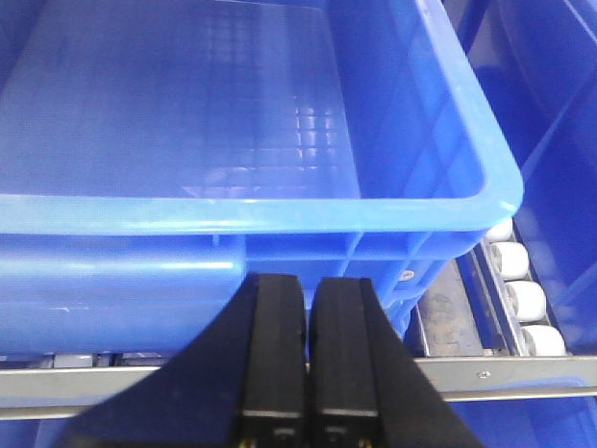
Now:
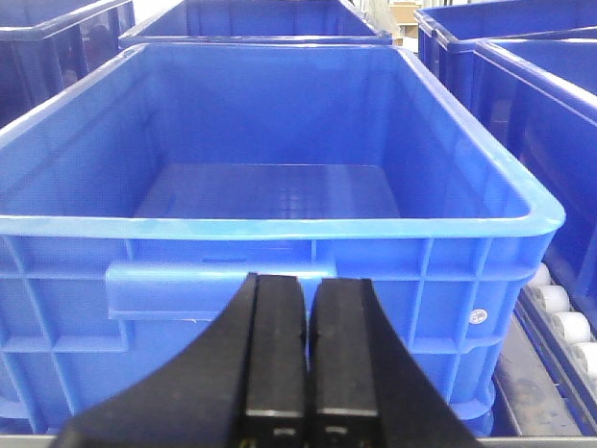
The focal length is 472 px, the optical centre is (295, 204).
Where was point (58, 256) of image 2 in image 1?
out of view
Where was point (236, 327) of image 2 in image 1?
on the gripper
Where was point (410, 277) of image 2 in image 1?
[333, 256]
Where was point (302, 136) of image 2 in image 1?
out of view
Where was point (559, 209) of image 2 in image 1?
[519, 182]
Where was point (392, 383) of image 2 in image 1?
on the gripper
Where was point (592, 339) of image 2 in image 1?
[512, 239]
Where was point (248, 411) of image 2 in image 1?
on the gripper
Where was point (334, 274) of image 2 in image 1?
[241, 264]
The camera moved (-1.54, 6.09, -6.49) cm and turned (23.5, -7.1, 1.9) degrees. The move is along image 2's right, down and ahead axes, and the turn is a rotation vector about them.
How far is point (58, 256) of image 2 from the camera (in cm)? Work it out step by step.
Match in image 1: out of view, so can't triangulate
Depth by eye ≈ 22.5 cm
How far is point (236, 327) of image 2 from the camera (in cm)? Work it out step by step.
Match in image 1: it moves with the camera, so can't triangulate
Depth by eye ≈ 9.5 cm
